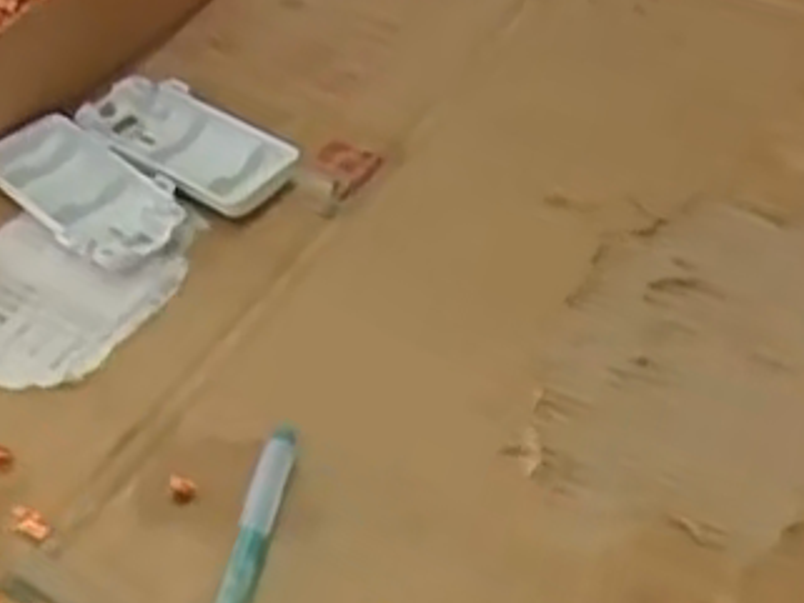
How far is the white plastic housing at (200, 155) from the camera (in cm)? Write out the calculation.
Endpoints: (104, 94), (278, 192)
Real size ≈ 8.6 cm
Size in the image = sqrt((278 - 104)^2 + (192 - 94)^2) = 200 px
Focal length ≈ 1480 px
Depth = focal length * real size / size in the image = 1480 * 8.6 / 200 = 63.6 cm
